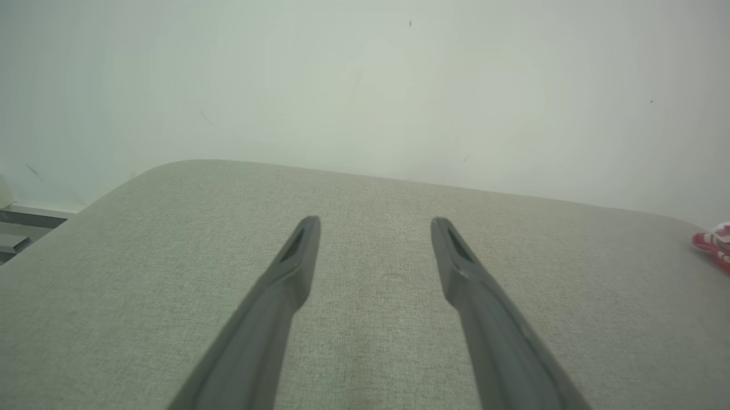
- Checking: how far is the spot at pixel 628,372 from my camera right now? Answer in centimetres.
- The spot at pixel 628,372 sits about 21.1 centimetres away.
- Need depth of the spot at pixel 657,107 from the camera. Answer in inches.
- The spot at pixel 657,107 sits about 23.1 inches away.
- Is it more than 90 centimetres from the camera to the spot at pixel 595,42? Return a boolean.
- False
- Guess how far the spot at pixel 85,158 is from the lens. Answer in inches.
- Around 24.9 inches.
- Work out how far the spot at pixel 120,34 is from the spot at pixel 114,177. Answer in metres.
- They're about 0.334 metres apart.
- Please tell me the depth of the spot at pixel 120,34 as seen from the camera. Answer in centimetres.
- That's 50.6 centimetres.
